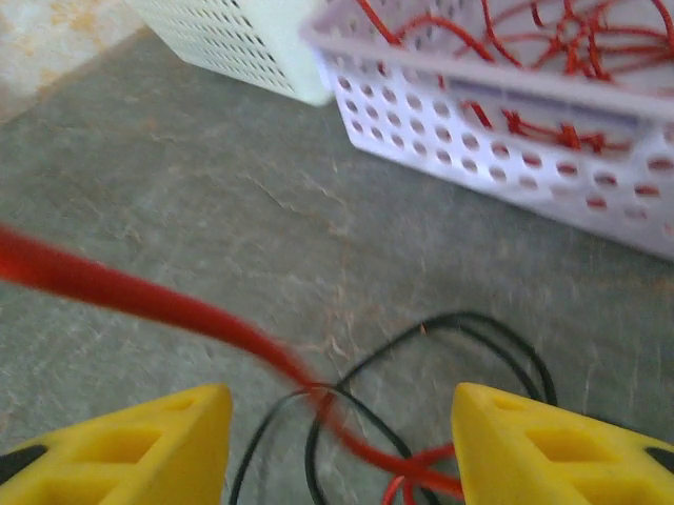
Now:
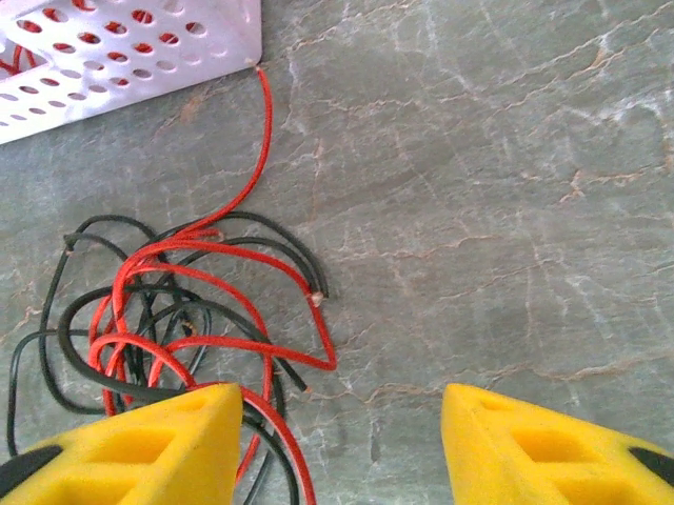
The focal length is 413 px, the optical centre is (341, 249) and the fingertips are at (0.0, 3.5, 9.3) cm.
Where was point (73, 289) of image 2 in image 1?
[399, 365]
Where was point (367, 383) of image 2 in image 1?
out of view
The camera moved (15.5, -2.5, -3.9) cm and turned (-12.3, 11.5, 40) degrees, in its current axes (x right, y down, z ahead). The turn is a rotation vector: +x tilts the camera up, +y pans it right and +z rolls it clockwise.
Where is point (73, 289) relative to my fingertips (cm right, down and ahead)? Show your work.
Match in image 1: (399, 365)
Lens distortion: small
Corrected for the turn = (399, 365) rotated by (12.3, -11.5, -40) degrees = (350, 245)
Shift in x = 350 - 73 = 277 px
Pixels from centre = 350 - 341 = 9 px
Depth = (focal length * move right - pixels from centre * move ahead) / shift = (413 * 15.5 - 9 * (-3.9)) / 277 = (6401.5 - (-35.1)) / 277 = 6436.6 / 277 = 23.2 cm
Right of the camera ~ -15.2 cm
Down from the camera ~ 2.3 cm
From the fingertips = (right, down, depth) - fingertips = (-15.2, 2.3, 23.2) - (0.0, 3.5, 9.3) = (-15.2, -1.2, 13.9) cm
If I closed now, would that point be between the fingertips? no
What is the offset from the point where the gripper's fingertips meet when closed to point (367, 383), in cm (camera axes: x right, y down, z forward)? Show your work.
Match in image 1: out of view, so can't triangulate
Depth ~ 16.7 cm
Right of the camera = (x - centre x) * depth / focal length = (367 - 341) * 16.7 / 413 = 1.1 cm
Down from the camera = (y - centre y) * depth / focal length = (383 - 249) * 16.7 / 413 = 5.4 cm
From the fingertips = (right, down, depth) - fingertips = (1.1, 5.4, 16.7) - (0.0, 3.5, 9.3) = (1.1, 1.9, 7.4) cm
If I closed now, would that point be between the fingertips? no
